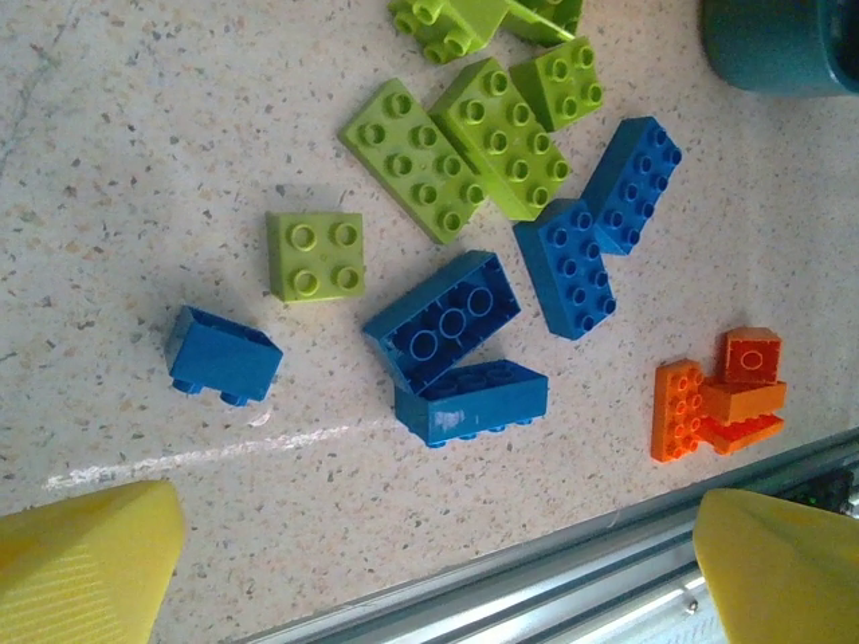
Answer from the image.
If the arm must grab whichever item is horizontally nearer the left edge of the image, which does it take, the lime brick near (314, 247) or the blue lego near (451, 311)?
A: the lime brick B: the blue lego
A
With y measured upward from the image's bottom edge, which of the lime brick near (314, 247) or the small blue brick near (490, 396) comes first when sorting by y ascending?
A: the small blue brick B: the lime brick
A
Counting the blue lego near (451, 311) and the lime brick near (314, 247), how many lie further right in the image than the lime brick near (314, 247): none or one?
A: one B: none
A
